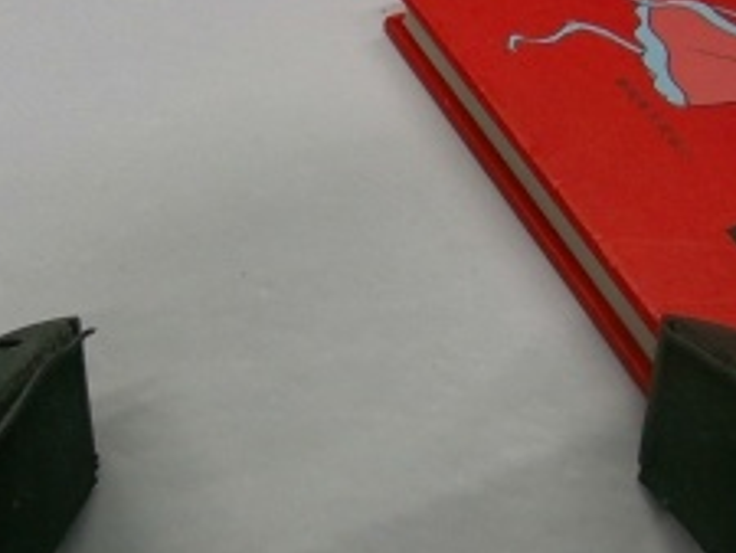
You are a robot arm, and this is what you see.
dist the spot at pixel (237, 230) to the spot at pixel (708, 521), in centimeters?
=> 8.0 centimeters
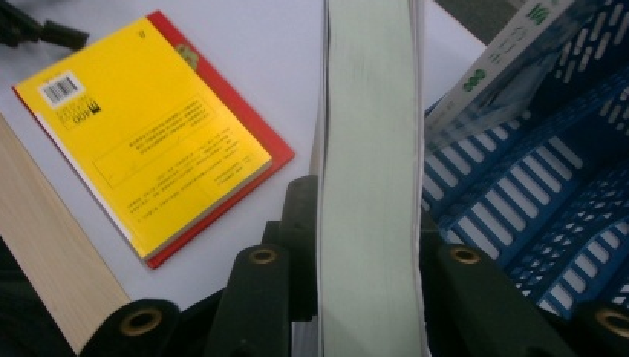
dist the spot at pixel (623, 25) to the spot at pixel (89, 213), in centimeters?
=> 52.6 centimeters
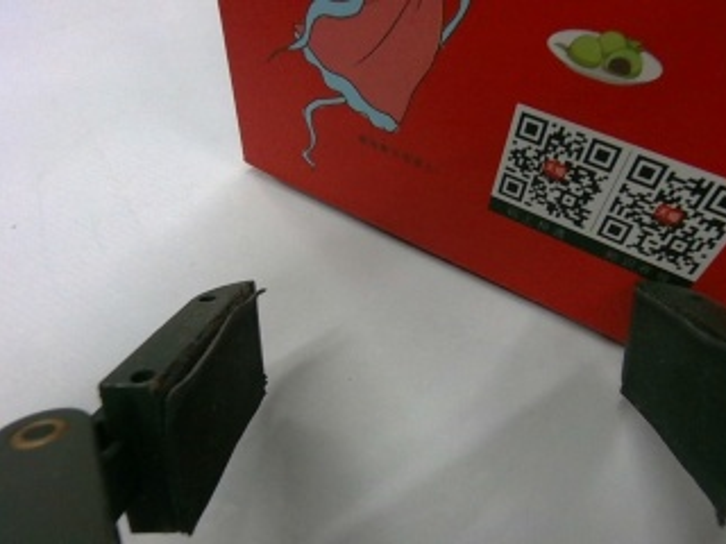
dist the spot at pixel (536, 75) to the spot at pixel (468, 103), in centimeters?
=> 1.4 centimeters
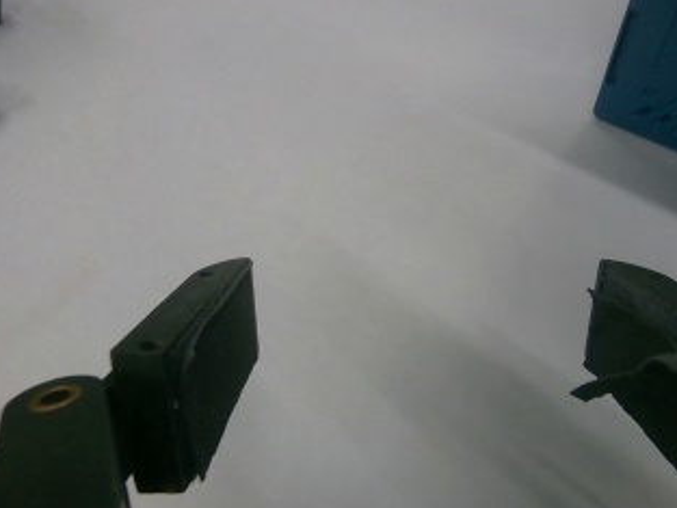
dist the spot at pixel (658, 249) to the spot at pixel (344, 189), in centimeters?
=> 10.2 centimeters
